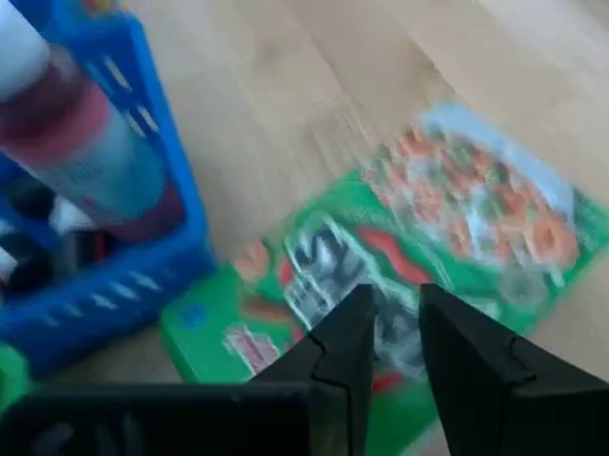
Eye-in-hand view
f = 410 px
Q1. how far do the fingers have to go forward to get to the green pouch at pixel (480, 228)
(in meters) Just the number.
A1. 0.022

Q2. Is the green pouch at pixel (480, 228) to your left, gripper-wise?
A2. no

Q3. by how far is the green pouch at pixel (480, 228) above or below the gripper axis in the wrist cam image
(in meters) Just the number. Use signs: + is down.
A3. -0.012

